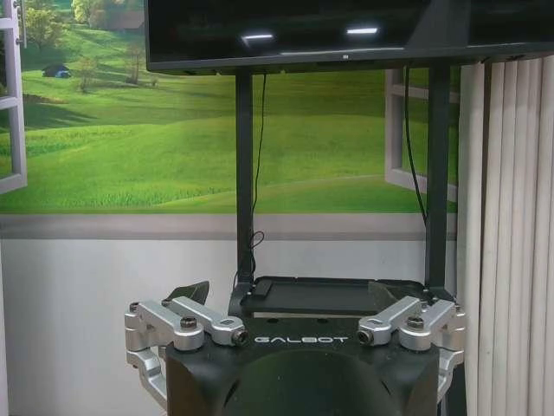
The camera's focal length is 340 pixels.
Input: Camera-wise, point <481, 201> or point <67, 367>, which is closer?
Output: Point <481, 201>.
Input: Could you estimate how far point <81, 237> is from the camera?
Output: Around 112.2 centimetres.
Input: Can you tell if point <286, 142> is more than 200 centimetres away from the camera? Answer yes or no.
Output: No.
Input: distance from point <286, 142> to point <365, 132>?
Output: Around 24.0 centimetres.
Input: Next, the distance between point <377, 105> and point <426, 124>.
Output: Around 15.5 centimetres.
